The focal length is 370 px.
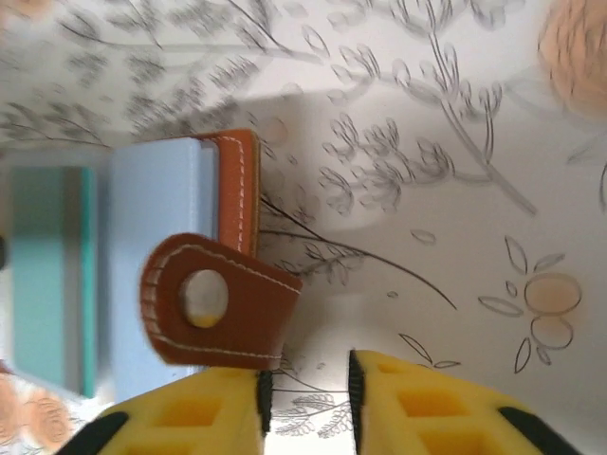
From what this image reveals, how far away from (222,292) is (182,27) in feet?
0.365

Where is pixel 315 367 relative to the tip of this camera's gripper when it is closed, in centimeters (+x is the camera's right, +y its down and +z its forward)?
(0.2, 1.0, 2.8)

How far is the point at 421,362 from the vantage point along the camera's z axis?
0.358 feet

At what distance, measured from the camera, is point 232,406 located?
0.064m

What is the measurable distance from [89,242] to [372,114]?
0.106 meters

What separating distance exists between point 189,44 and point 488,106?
10.4 centimetres

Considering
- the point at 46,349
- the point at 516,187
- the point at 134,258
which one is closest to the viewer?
the point at 516,187

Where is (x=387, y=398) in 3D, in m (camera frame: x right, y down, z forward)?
(0.015, 0.031, 0.066)

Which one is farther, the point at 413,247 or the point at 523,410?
the point at 413,247

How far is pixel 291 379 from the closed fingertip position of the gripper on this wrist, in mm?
36

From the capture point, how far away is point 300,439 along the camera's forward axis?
0.410ft

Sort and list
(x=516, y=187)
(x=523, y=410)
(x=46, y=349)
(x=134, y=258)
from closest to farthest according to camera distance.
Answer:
(x=523, y=410) < (x=516, y=187) < (x=134, y=258) < (x=46, y=349)

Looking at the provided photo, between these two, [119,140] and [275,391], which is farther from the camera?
[119,140]

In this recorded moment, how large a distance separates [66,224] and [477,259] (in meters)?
0.140

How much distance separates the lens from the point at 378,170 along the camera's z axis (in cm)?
11.1

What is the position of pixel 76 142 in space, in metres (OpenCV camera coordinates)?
(-0.098, -0.036, 0.157)

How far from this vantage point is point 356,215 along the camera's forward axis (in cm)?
11.4

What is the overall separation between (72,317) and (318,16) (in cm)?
13.7

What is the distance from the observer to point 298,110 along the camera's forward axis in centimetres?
11.9

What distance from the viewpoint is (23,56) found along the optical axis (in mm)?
166

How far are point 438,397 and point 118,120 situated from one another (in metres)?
0.148

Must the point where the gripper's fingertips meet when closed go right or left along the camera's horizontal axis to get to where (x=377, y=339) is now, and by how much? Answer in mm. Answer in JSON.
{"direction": "right", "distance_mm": 21}

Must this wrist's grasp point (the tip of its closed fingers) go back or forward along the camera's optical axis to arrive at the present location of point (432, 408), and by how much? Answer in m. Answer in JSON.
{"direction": "back", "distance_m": 0.022}

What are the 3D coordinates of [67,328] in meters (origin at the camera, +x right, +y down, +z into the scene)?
(-0.090, 0.038, 0.139)

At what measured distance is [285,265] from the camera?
0.406 feet

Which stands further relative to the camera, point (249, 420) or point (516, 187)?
point (516, 187)

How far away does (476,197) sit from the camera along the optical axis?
102mm
